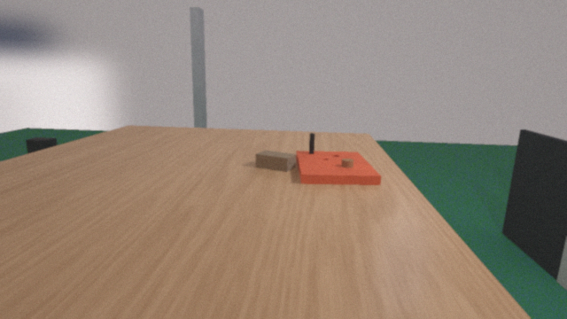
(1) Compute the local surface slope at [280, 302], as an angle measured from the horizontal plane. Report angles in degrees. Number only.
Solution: 0
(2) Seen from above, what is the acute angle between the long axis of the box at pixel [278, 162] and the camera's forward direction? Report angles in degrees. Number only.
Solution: 64
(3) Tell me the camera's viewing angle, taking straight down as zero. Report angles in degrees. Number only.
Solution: 76
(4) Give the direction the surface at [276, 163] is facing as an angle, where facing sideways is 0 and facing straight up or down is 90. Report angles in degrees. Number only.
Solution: 0
